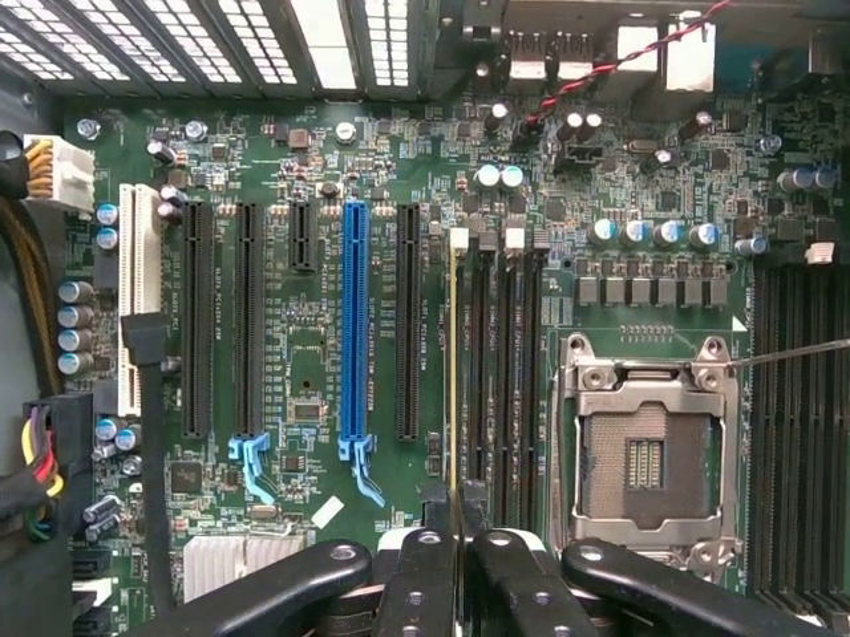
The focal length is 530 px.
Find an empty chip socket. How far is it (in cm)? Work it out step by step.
Pixel: (647, 443)
Endpoints: (574, 456), (738, 457)
Apparent size = √((738 − 574)² + (457 − 456)²) = 164 px
Physical size ≈ 6.7 cm
Depth = focal length × physical size ÷ apparent size = 530 × 6.7 ÷ 164 = 21.7 cm
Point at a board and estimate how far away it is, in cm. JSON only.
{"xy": [307, 358], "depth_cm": 20.6}
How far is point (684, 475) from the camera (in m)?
0.207
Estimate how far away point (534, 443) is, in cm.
20.5
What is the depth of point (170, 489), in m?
0.205
